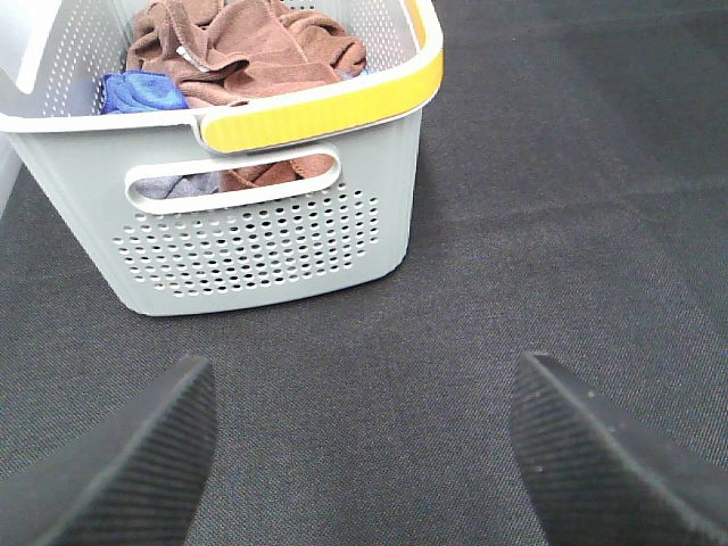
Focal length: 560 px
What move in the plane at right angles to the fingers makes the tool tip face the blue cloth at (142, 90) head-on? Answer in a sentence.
The alignment correction needed for the blue cloth in the gripper frame is 18 centimetres to the left and 3 centimetres up.
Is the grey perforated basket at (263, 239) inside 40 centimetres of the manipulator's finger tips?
yes
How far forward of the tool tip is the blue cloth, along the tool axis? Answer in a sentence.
The approach-axis offset between the TCP and the blue cloth is 40 centimetres.
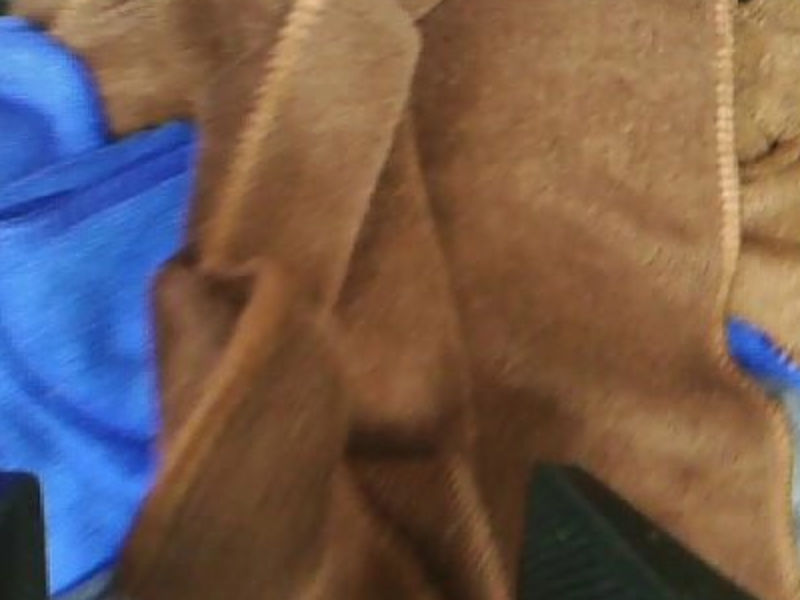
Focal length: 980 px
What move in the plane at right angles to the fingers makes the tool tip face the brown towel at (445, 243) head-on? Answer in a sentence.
The alignment correction needed for the brown towel at (445, 243) in the gripper frame is 4 centimetres to the right and 0 centimetres up.
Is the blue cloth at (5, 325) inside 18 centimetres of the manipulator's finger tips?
yes
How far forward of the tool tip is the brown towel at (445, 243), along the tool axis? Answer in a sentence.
The approach-axis offset between the TCP and the brown towel at (445, 243) is 11 centimetres.
